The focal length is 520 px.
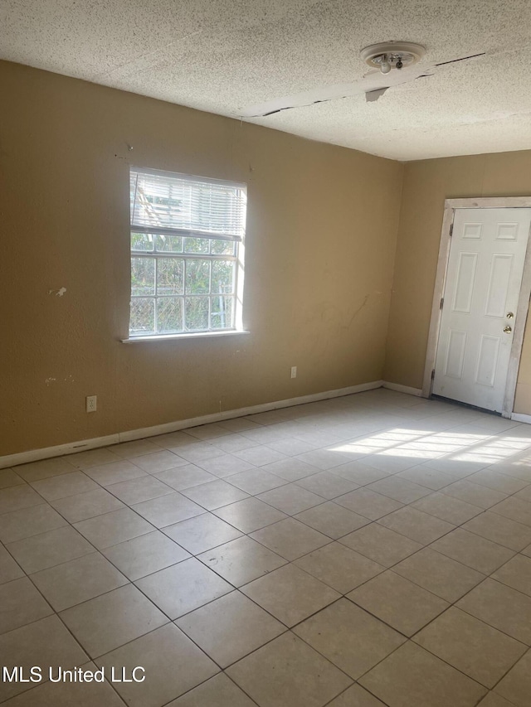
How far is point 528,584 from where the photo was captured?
2.41 m

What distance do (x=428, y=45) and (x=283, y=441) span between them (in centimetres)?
278

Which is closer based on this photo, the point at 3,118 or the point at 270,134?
the point at 3,118

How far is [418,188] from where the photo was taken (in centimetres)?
553

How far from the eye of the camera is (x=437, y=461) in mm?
3848

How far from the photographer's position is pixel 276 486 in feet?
10.8

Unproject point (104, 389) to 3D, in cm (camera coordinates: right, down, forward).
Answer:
(-115, 26, 374)

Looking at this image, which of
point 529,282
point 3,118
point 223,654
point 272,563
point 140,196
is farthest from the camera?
point 529,282

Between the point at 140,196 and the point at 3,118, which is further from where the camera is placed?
the point at 140,196

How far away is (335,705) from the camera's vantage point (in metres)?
1.70

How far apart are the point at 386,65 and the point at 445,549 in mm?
2479

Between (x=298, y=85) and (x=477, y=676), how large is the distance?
10.3ft

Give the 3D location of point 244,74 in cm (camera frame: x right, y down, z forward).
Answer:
(-12, -161, 300)

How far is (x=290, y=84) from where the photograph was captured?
3.15 metres

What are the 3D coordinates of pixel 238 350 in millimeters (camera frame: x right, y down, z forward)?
(-233, -29, 4504)

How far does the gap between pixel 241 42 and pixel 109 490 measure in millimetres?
2538

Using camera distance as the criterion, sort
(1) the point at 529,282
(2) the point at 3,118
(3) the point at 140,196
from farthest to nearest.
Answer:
(1) the point at 529,282 > (3) the point at 140,196 > (2) the point at 3,118

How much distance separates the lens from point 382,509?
3.06 meters

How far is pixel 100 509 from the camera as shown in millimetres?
2885

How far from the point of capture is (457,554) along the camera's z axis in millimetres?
2621

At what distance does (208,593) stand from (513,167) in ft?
14.9

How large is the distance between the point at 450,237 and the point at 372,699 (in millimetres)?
4536

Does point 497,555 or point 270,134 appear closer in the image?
point 497,555
